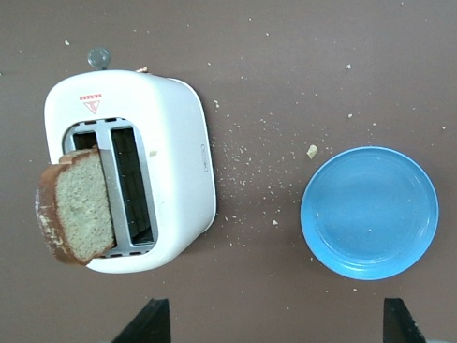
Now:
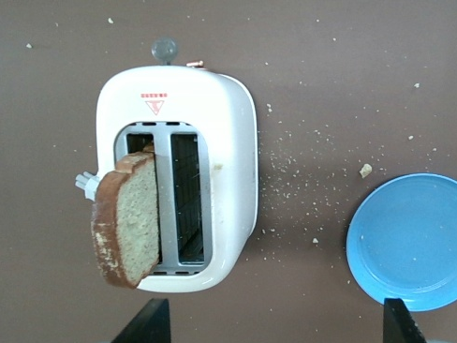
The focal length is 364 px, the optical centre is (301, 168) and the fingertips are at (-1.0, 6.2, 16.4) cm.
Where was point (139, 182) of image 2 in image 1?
[81, 172]
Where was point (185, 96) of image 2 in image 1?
[118, 94]
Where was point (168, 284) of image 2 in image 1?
[122, 264]
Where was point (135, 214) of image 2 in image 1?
[79, 199]
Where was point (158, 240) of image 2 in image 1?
[111, 225]
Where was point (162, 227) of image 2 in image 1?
[113, 213]
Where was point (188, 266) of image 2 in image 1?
[140, 246]
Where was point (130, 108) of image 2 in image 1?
[72, 110]
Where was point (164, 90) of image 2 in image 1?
[98, 91]
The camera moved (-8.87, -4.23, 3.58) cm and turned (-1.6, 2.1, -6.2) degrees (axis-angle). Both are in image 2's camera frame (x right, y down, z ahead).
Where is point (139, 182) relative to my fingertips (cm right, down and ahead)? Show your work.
Same point in image 1: (81, 172)
Lens distortion: small
Corrected for the turn = (81, 172) rotated by (1.6, -2.1, 6.2) degrees = (64, 137)
Parallax in x = 64 - 139 = -75 px
Pixels from centre = 64 - 301 = -237 px
Depth = (focal length * move right - pixels from centre * move ahead) / parallax = (364 * (-8.87) - (-237) * 3.58) / (-75) = (-3228.68 - (-848.46)) / (-75) = -2380.22 / (-75) = 31.7 cm
Right of the camera = (x - centre x) * depth / focal length = (139 - 301) * 31.7 / 364 = -14.1 cm
Down from the camera = (y - centre y) * depth / focal length = (182 - 168) * 31.7 / 364 = 1.2 cm
From the fingertips = (right, down, depth) - fingertips = (-14.1, 1.2, 31.7) - (-1.0, 6.2, 16.4) = (-13.1, -5.0, 15.3) cm
Would the fingertips close on that exact spot? no
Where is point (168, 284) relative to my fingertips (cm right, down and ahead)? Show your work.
Same point in image 1: (122, 264)
Lens distortion: small
Corrected for the turn = (122, 264) rotated by (1.6, -2.1, 6.2) degrees = (97, 234)
Parallax in x = 97 - 168 = -71 px
Pixels from centre = 97 - 301 = -204 px
Depth = (focal length * move right - pixels from centre * move ahead) / parallax = (364 * (-8.87) - (-204) * 3.58) / (-71) = (-3228.68 - (-730.32)) / (-71) = -2498.36 / (-71) = 35.2 cm
Right of the camera = (x - centre x) * depth / focal length = (168 - 301) * 35.2 / 364 = -12.9 cm
Down from the camera = (y - centre y) * depth / focal length = (284 - 168) * 35.2 / 364 = 11.2 cm
From the fingertips = (right, down, depth) - fingertips = (-12.9, 11.2, 35.2) - (-1.0, 6.2, 16.4) = (-11.9, 5.0, 18.8) cm
Would the fingertips close on that exact spot? no
